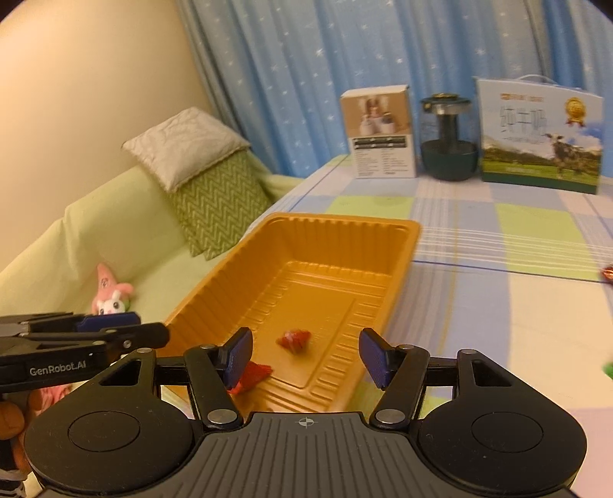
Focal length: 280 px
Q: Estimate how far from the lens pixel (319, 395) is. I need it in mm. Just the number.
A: 243
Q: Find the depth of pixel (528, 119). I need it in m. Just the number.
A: 0.35
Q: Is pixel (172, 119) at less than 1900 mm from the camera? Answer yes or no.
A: yes
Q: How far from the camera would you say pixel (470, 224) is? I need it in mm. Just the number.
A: 375
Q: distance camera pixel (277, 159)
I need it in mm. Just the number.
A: 1392
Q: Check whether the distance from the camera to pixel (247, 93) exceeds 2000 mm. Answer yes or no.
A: no
